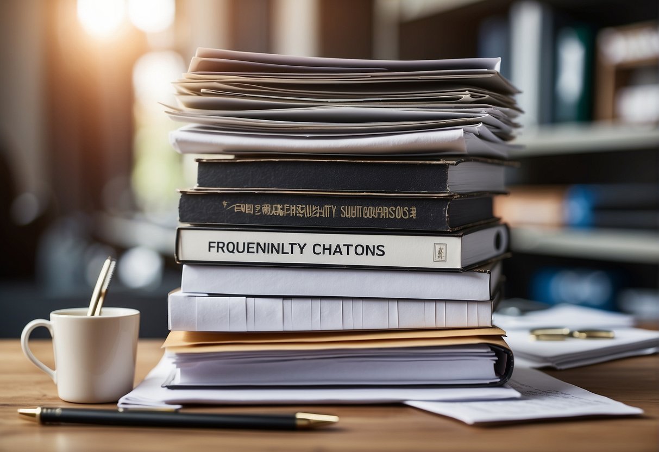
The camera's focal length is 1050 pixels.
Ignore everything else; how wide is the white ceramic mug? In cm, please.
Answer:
about 8.6 centimeters
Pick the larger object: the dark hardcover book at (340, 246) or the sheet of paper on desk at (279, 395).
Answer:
the sheet of paper on desk
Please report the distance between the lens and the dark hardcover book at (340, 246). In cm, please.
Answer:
about 78.4 centimeters
